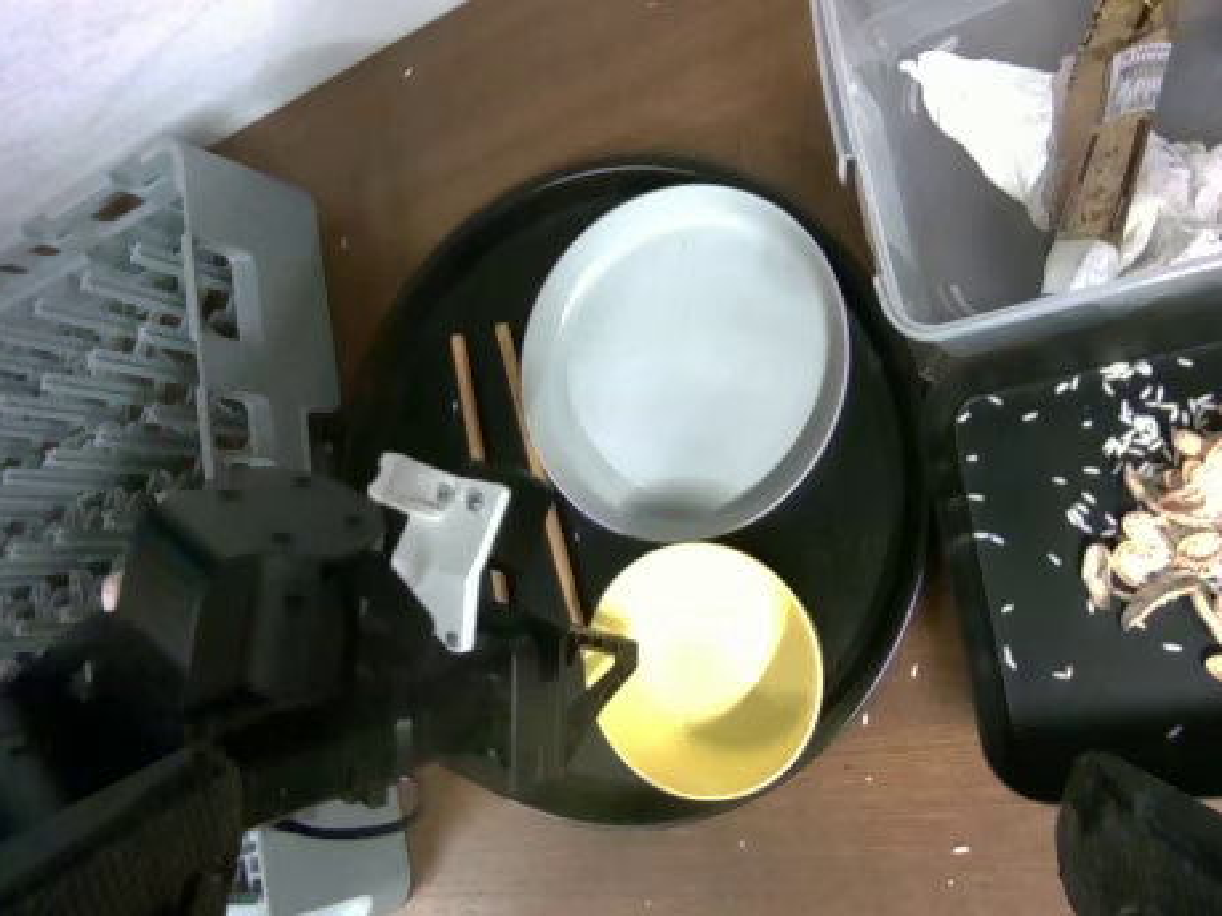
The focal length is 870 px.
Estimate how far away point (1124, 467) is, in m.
0.374
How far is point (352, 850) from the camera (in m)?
0.501
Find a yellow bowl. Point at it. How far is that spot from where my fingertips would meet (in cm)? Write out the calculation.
Where the fingertips would meet: pixel (643, 795), depth ≈ 9.5 cm
Yellow bowl: pixel (709, 720), depth ≈ 44.6 cm
Ahead = object depth - fingertip depth = 44.6 - 9.5 = 35.1 cm
Right of the fingertips ≈ 3.4 cm
Down from the fingertips ≈ 9.0 cm
Distance = sqrt(ahead^2 + right^2 + down^2) = sqrt(35.1^2 + 3.4^2 + 9.0^2) = 36.4 cm
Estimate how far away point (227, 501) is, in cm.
26.0
